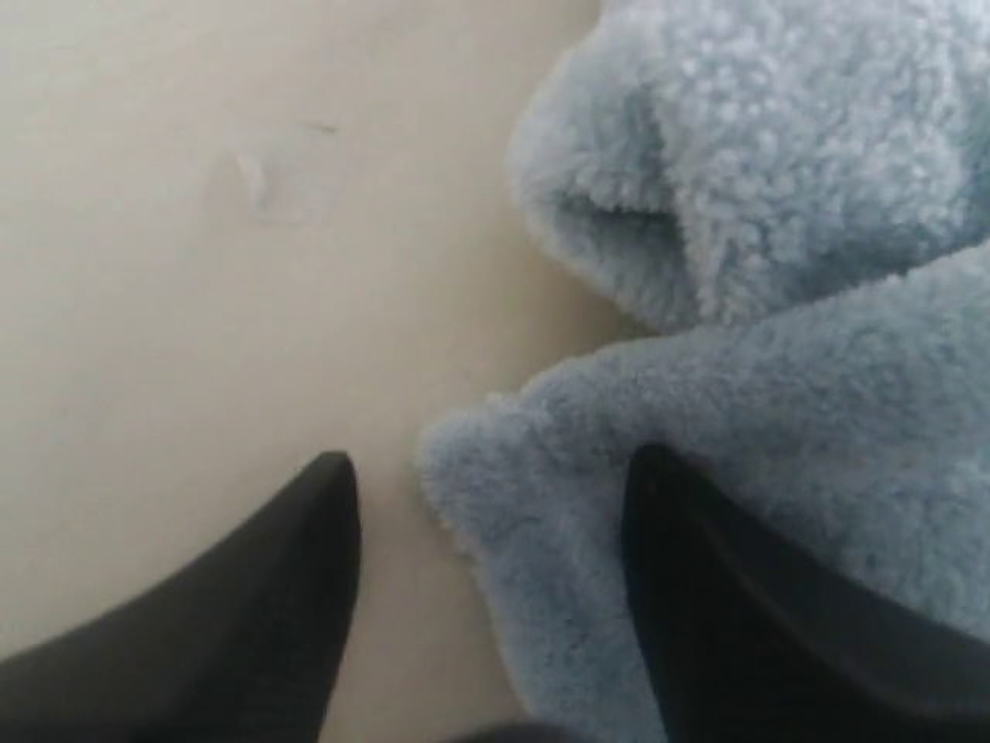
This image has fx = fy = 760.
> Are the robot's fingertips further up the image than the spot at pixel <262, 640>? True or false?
true
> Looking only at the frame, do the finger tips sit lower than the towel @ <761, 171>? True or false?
true
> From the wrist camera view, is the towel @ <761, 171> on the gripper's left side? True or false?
false
